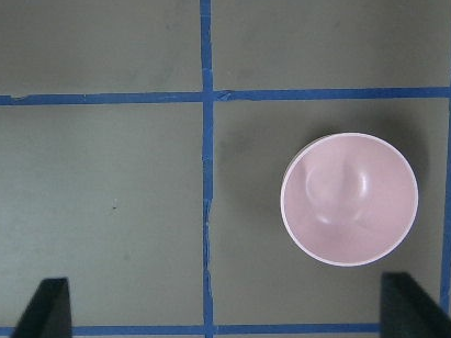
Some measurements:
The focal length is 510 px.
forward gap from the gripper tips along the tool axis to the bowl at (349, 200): 32.9 cm
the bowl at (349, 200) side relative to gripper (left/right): right
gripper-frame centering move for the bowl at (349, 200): right: 14.5 cm, down: 7.0 cm
